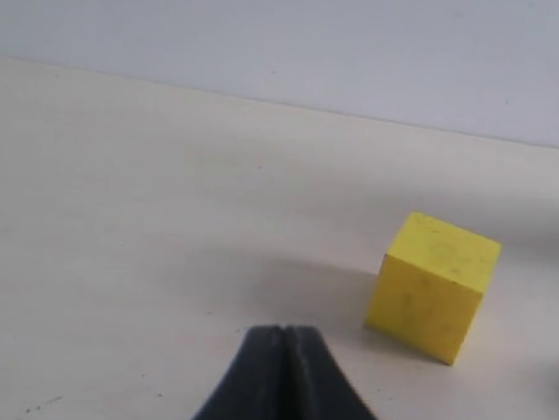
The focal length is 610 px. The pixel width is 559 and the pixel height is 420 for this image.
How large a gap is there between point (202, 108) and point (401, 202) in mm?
232

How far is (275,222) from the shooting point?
19.15 inches

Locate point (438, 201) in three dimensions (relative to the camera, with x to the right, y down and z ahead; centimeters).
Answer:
(14.2, -0.8, 55.3)

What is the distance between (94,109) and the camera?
598 millimetres

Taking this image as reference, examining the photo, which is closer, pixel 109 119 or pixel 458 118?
pixel 109 119

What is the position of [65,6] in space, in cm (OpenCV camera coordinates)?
(-21.7, -20.6, 63.1)

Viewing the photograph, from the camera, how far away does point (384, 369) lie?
1.228ft

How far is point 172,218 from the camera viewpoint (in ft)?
1.541

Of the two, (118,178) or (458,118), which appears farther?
(458,118)

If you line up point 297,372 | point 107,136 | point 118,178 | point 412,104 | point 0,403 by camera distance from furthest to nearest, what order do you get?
point 412,104 → point 107,136 → point 118,178 → point 0,403 → point 297,372

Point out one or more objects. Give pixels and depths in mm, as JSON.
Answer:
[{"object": "yellow cube", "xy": [436, 287], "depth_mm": 362}]

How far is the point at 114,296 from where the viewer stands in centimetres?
39.0

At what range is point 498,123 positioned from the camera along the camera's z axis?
0.678 metres

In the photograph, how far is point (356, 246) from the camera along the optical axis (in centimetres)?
47.6

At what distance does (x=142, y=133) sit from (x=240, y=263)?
202mm

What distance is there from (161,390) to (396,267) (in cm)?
15.2

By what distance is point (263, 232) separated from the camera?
473 millimetres

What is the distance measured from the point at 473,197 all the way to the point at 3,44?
0.506 metres
